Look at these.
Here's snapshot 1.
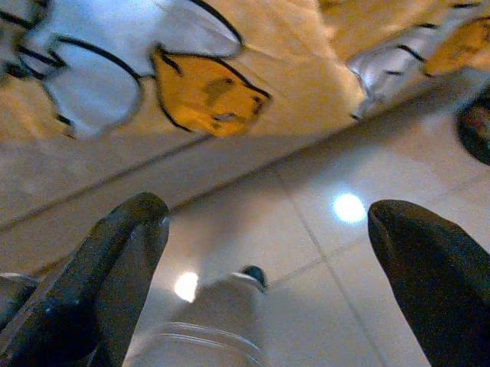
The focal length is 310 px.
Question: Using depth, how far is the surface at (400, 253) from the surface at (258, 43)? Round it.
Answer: 11 inches.

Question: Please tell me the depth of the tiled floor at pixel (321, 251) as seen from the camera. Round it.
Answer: 27 inches.

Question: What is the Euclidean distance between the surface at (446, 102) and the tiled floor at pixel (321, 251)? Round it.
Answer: 22 inches.

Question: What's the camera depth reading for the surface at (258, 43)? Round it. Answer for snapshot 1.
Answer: 13 inches.

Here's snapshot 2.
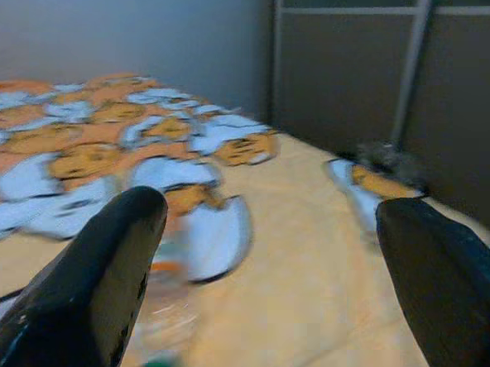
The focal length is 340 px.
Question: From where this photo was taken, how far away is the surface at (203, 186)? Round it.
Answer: 16 inches.

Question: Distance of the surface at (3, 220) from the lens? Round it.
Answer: 14 inches.

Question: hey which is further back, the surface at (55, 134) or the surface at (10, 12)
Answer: The surface at (10, 12).

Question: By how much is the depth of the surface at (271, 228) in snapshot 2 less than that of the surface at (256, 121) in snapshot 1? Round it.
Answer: 3 inches.

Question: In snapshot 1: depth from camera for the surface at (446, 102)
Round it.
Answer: 34 inches.

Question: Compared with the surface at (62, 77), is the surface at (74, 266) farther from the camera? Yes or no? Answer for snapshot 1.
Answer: No.

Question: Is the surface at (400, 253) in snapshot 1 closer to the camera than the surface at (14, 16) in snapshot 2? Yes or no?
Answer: Yes.

